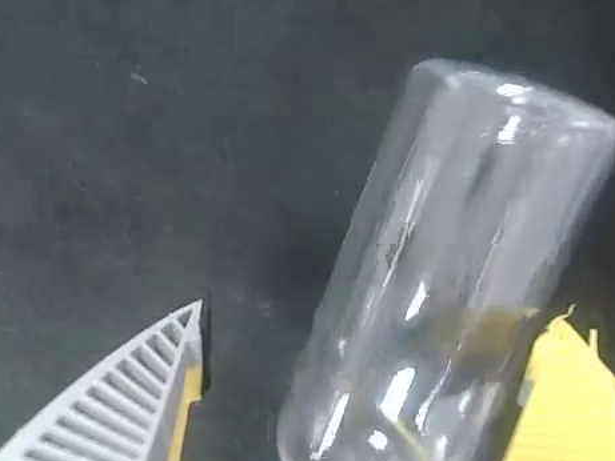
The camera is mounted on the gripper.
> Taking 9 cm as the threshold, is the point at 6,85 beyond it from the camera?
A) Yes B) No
A
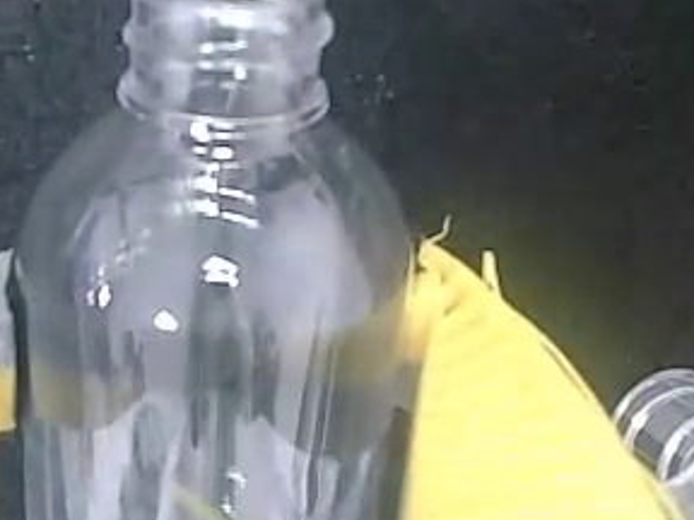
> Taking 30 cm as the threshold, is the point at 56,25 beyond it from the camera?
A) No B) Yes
A
